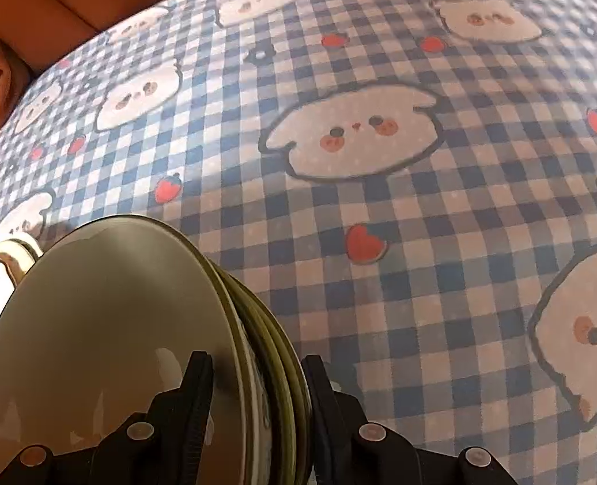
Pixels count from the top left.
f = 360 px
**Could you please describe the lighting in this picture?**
The lighting is rather dim and warm, with soft reflections on the shiny dish surface.

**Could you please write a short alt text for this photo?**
A dark gripper is at a stack of round, glossy dishes on a gingham cloth printed with cartoon animal faces and hearts.

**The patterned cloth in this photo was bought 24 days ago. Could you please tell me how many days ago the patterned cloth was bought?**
The patterned cloth was bought 24 days ago.

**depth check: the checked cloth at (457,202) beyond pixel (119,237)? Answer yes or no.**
Yes

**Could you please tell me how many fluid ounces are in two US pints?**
There are 32 US fluid ounces in two US pints.

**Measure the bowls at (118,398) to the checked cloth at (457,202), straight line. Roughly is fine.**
19 cm

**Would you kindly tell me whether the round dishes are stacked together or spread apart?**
The round dishes are stacked closely together.

